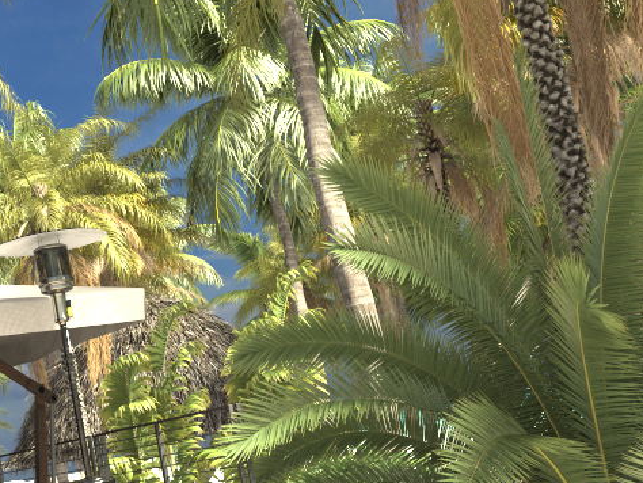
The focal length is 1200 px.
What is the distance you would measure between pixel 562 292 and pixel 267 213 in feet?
95.3

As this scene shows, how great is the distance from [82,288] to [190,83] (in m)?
24.8

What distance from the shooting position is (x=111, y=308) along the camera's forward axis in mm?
7763

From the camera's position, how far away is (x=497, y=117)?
397 inches

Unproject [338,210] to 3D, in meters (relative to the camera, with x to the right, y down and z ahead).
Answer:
(0.20, -0.39, 15.46)

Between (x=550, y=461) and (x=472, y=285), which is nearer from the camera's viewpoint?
(x=550, y=461)

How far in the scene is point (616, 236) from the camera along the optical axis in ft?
24.6

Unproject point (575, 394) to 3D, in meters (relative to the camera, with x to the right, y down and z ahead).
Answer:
(1.67, 1.01, 8.21)

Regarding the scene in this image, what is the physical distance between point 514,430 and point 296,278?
10.5m

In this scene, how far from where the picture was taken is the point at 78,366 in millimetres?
26445

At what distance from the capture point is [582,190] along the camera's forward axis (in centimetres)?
1047

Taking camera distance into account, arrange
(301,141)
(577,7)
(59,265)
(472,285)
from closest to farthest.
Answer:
(59,265) → (472,285) → (577,7) → (301,141)

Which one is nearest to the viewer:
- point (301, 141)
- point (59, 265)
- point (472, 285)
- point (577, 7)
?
point (59, 265)

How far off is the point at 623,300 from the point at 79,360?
20016 millimetres

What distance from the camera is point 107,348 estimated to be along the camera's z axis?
963 inches

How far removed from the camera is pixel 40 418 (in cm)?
851

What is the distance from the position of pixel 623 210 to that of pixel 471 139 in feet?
50.7

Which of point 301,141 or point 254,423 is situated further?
point 301,141

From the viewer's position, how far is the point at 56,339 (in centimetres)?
893

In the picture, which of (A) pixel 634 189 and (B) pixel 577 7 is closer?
(A) pixel 634 189

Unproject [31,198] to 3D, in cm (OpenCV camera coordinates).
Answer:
(-580, -86, 2366)

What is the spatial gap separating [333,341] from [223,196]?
23.6 meters

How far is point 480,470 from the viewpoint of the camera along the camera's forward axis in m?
6.16
